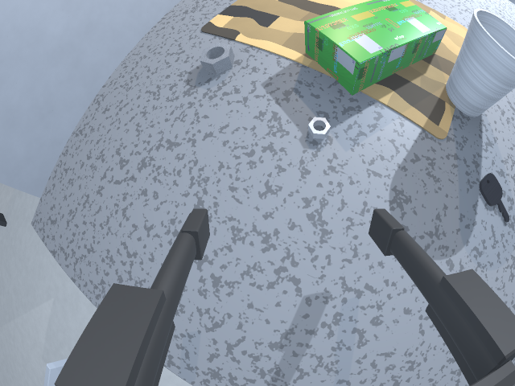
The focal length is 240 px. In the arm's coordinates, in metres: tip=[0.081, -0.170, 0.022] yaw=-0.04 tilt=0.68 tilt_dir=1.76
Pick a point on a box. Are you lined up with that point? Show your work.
Box: pixel (372, 40)
Spot straight below the gripper: (295, 232)
Offset right in the picture ≈ 0.079 m
Offset up in the picture ≈ 0.152 m
Picture right, in the arm's axes = (cos(yaw), sin(yaw)) = (cos(-0.04), sin(-0.04)) = (0.999, -0.040)
Picture up, in the arm's axes = (-sin(yaw), cos(yaw)) = (0.040, 0.999)
Move = offset right × picture right + offset up × picture up = 0.079 × (0.999, -0.040) + 0.152 × (0.040, 0.999) = (0.085, 0.149) m
Target = tip + move = (0.081, -0.170) + (0.085, 0.149) = (0.166, -0.021) m
Distance to move = √(0.085² + 0.149²) = 0.172 m
Lined up (within 0.02 m)? 0.172 ≥ 0.02, so no
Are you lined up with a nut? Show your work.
Nut: pixel (321, 123)
Spot straight below the gripper: (295, 232)
Offset right in the picture ≈ 0.026 m
Offset up in the picture ≈ 0.089 m
Picture right, in the arm's axes = (cos(yaw), sin(yaw)) = (cos(-0.04), sin(-0.04)) = (0.999, -0.040)
Picture up, in the arm's axes = (-sin(yaw), cos(yaw)) = (0.040, 0.999)
Move = offset right × picture right + offset up × picture up = 0.026 × (0.999, -0.040) + 0.089 × (0.040, 0.999) = (0.030, 0.088) m
Target = tip + move = (0.081, -0.170) + (0.030, 0.088) = (0.111, -0.082) m
Distance to move = √(0.030² + 0.088²) = 0.093 m
Lined up (within 0.02 m)? 0.093 ≥ 0.02, so no
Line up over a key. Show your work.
Key: pixel (493, 193)
Spot straight below the gripper: (295, 232)
Offset right in the picture ≈ 0.193 m
Offset up in the picture ≈ 0.022 m
Picture right, in the arm's axes = (cos(yaw), sin(yaw)) = (cos(-0.04), sin(-0.04)) = (0.999, -0.040)
Picture up, in the arm's axes = (-sin(yaw), cos(yaw)) = (0.040, 0.999)
Move = offset right × picture right + offset up × picture up = 0.193 × (0.999, -0.040) + 0.022 × (0.040, 0.999) = (0.194, 0.014) m
Target = tip + move = (0.081, -0.170) + (0.194, 0.014) = (0.275, -0.156) m
Distance to move = √(0.194² + 0.014²) = 0.195 m
Lined up to begin with (within 0.02 m)? 0.195 ≥ 0.02, so no
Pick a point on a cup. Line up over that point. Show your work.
Cup: pixel (481, 65)
Spot straight below the gripper: (295, 232)
Offset right in the picture ≈ 0.170 m
Offset up in the picture ≈ 0.114 m
Picture right, in the arm's axes = (cos(yaw), sin(yaw)) = (cos(-0.04), sin(-0.04)) = (0.999, -0.040)
Picture up, in the arm's axes = (-sin(yaw), cos(yaw)) = (0.040, 0.999)
Move = offset right × picture right + offset up × picture up = 0.170 × (0.999, -0.040) + 0.114 × (0.040, 0.999) = (0.174, 0.107) m
Target = tip + move = (0.081, -0.170) + (0.174, 0.107) = (0.255, -0.063) m
Distance to move = √(0.174² + 0.107²) = 0.204 m
Lined up to begin with (within 0.02 m)? 0.204 ≥ 0.02, so no
